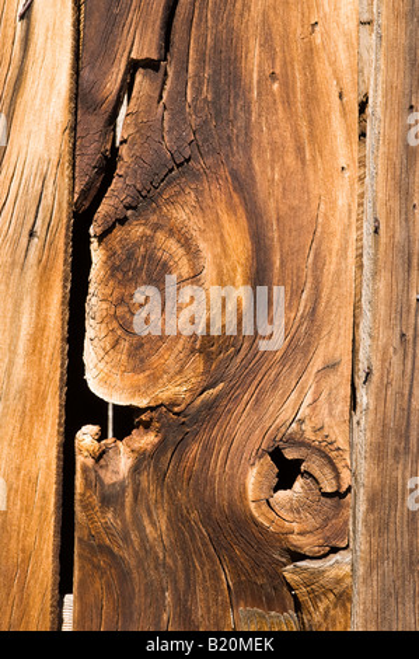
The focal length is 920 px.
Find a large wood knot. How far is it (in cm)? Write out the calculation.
Pixel: (301, 497)
Edges: (278, 445), (327, 551)
Size in pixels = √((327 − 278)² + (551 − 445)²) = 117 px
Actual size ≈ 6.0 cm
Depth = focal length × actual size ÷ size in pixels = 920 × 6.0 ÷ 117 = 47.2 cm
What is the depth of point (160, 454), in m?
0.476
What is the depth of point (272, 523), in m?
0.468
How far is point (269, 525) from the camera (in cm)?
46.8
